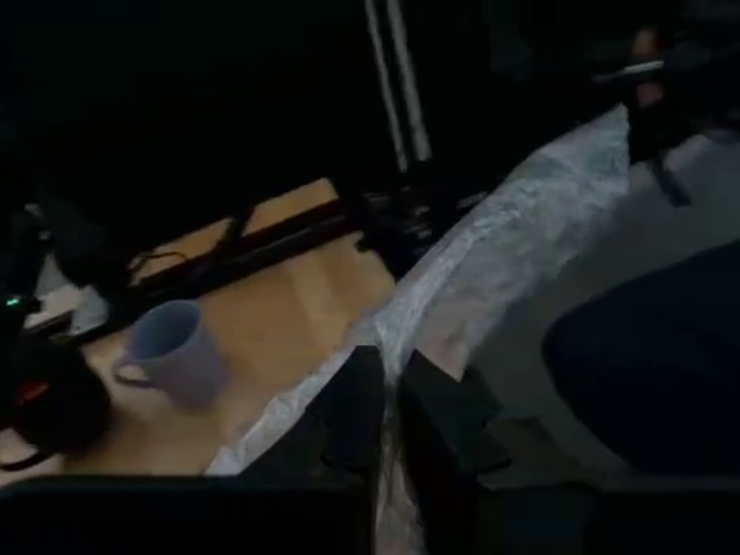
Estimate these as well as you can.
Query: Which is the more faraway one, pixel (77,460) or pixel (285,290)?
Result: Pixel (285,290)
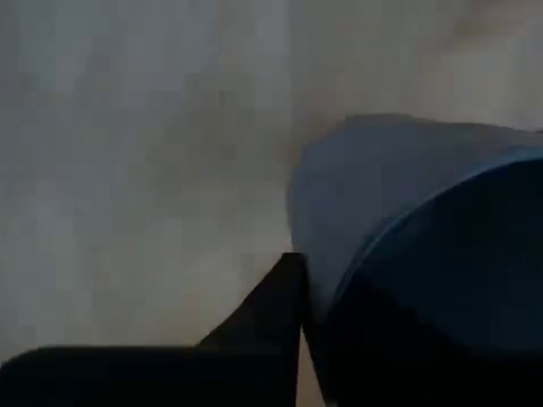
Query: Which is the more faraway one, pixel (325,301) or pixel (112,129)?
Result: Pixel (112,129)
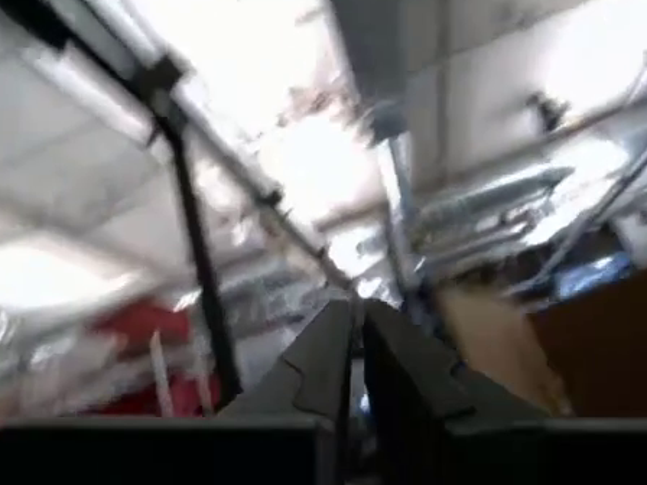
Query: Which is the more faraway one, pixel (379,387) or pixel (496,397)?
Result: Pixel (379,387)
